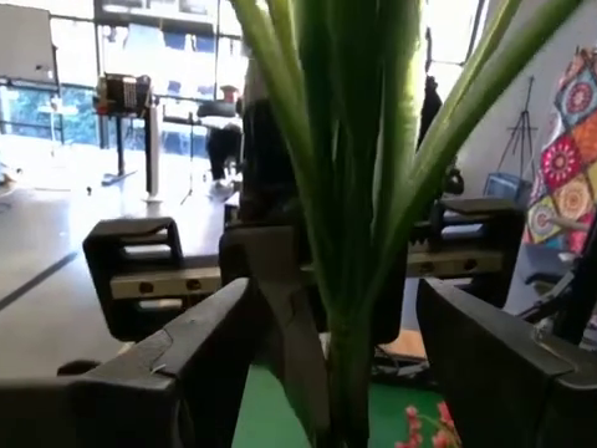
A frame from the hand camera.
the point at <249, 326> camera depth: 0.1 m
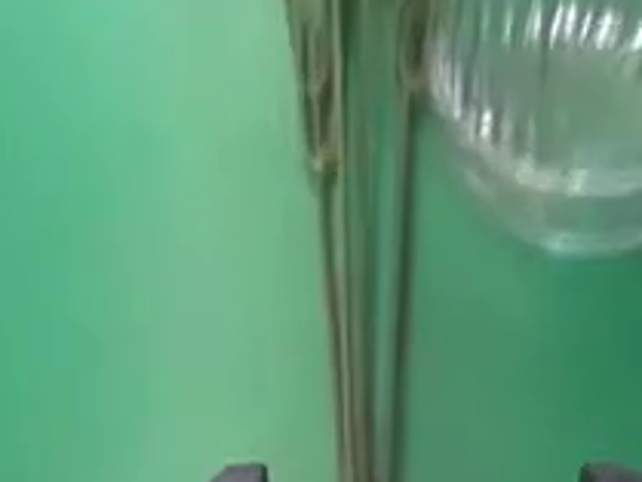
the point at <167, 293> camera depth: 0.2 m
